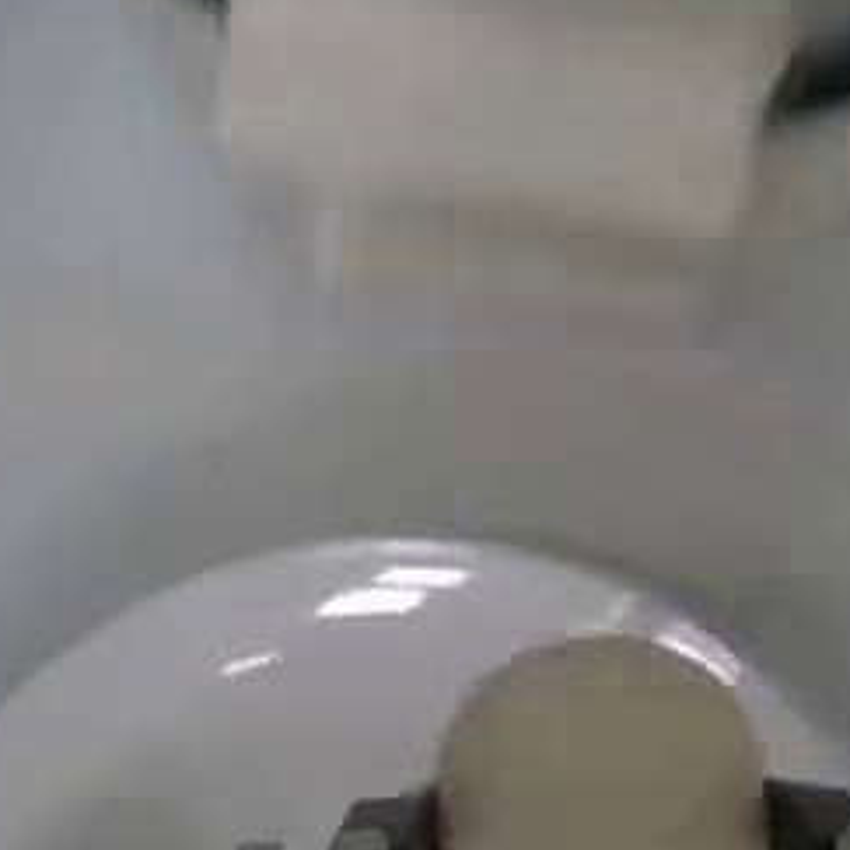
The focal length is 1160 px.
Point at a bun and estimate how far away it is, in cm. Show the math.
Location: (599, 767)
Edges: (436, 778), (761, 772)
Size in pixels = √((761 - 436)² + (778 - 772)²) = 325 px
Actual size ≈ 6.6 cm
Distance = focal length · actual size / size in pixels = 1160 · 6.6 / 325 = 23.6 cm
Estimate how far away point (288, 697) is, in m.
0.336
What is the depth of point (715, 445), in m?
0.370
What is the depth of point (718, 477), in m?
0.370
